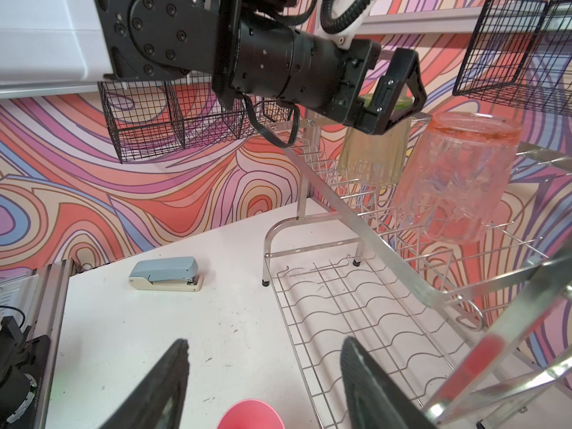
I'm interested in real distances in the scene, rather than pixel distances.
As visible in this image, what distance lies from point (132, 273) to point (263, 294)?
0.280 metres

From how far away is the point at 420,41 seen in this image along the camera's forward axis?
0.498 metres

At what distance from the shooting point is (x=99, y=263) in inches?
23.65

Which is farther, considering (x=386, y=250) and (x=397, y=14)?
(x=397, y=14)

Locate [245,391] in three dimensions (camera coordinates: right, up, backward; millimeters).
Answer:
(-64, -259, -368)

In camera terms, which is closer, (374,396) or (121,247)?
(374,396)

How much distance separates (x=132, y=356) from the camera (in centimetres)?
39.1

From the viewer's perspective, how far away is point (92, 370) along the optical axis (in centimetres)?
36.7

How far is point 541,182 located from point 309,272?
41.2cm

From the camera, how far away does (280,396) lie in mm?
369

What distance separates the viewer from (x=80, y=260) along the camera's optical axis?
56.8 centimetres

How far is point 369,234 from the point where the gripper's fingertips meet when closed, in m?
0.100

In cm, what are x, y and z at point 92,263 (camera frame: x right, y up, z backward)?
(-52.1, -12.3, -58.9)

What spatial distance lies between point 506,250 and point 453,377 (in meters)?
0.379

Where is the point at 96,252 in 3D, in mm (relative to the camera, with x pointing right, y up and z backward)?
(-502, -95, -584)

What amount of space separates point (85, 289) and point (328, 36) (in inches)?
24.92

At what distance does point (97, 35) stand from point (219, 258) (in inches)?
19.70

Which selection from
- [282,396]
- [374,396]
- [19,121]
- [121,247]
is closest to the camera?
[374,396]

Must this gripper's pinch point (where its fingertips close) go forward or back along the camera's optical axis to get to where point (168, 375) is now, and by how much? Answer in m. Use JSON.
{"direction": "back", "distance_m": 0.022}

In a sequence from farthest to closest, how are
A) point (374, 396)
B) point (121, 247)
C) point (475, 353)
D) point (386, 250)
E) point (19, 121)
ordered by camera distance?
point (121, 247)
point (19, 121)
point (475, 353)
point (386, 250)
point (374, 396)

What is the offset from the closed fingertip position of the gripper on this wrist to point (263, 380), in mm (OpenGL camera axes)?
(-27, -200, -289)

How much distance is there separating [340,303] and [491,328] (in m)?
0.361

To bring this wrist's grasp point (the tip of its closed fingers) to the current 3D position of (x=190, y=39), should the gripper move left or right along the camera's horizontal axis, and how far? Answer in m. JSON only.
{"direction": "left", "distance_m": 0.054}

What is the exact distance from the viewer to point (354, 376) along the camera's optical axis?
83mm

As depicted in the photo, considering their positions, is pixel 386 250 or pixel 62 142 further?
pixel 62 142

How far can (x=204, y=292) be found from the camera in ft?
1.665

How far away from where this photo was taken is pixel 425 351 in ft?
1.468
